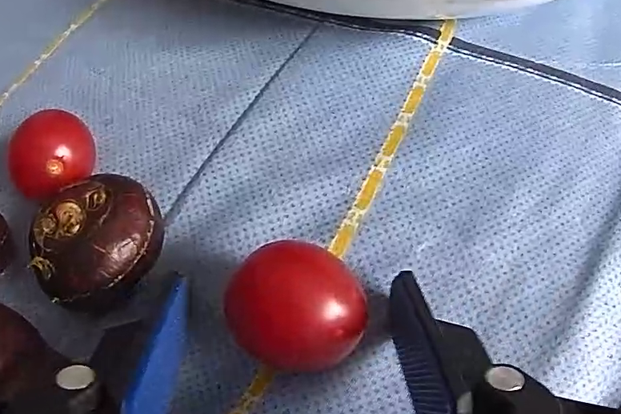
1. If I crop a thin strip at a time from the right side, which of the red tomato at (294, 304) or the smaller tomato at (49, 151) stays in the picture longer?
The smaller tomato
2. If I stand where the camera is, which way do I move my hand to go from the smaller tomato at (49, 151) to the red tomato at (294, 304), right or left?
Right
